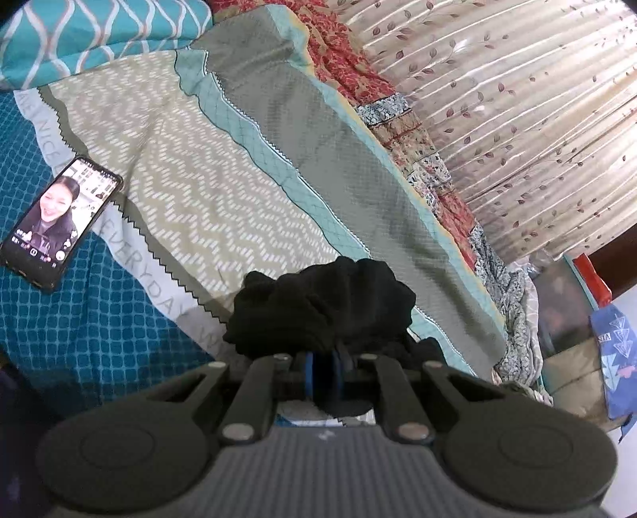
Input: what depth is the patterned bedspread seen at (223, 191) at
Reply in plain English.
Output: Depth: 15.2 inches.
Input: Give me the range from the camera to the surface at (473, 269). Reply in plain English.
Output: That's 36.8 inches.
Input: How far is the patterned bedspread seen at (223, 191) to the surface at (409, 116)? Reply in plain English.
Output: Approximately 34.8 inches.
